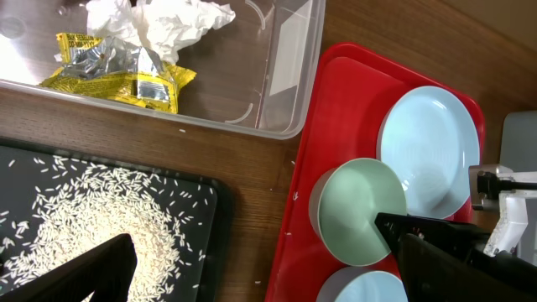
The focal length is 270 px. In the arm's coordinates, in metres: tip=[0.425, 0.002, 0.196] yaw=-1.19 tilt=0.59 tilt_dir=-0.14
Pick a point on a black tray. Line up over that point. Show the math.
Black tray: at (23, 176)
Spot straight below the gripper: (205, 192)
Offset right in the image ≈ -0.158 m
Offset up in the image ≈ 0.017 m
Image right, in the arm's axes = (cos(yaw), sin(yaw)) = (cos(-1.19), sin(-1.19)) = (0.372, -0.928)
Image up, in the arm's axes = (-sin(yaw), cos(yaw)) = (0.928, 0.372)
Move = offset right × image right + offset up × image up = -0.158 × (0.372, -0.928) + 0.017 × (0.928, 0.372) = (-0.043, 0.153) m
New position = tip + move = (0.425, 0.002) + (-0.043, 0.153) = (0.382, 0.155) m
Distance to move = √((-0.043)² + 0.153²) = 0.159 m
Lined up to begin with (within 0.02 m)? 0.159 ≥ 0.02, so no
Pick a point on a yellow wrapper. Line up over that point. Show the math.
Yellow wrapper: at (114, 86)
Spot straight below the gripper: (205, 192)
Offset right in the image ≈ -0.084 m
Offset up in the image ≈ 0.096 m
Image right, in the arm's axes = (cos(yaw), sin(yaw)) = (cos(-1.19), sin(-1.19)) = (0.372, -0.928)
Image up, in the arm's axes = (-sin(yaw), cos(yaw)) = (0.928, 0.372)
Move = offset right × image right + offset up × image up = -0.084 × (0.372, -0.928) + 0.096 × (0.928, 0.372) = (0.058, 0.114) m
New position = tip + move = (0.425, 0.002) + (0.058, 0.114) = (0.483, 0.116) m
Distance to move = √(0.058² + 0.114²) = 0.128 m
Lined up to begin with (within 0.02 m)? 0.128 ≥ 0.02, so no
